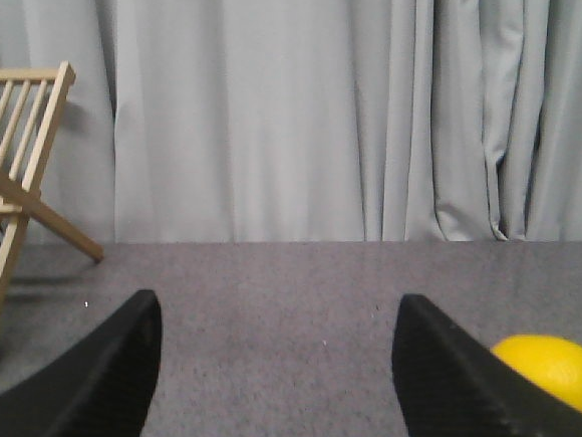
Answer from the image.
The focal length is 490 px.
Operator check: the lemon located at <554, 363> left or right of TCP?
right

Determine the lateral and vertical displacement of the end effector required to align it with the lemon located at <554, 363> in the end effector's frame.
0.194 meters right and 0.167 meters down

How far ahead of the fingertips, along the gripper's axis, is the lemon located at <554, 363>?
~0.184 meters

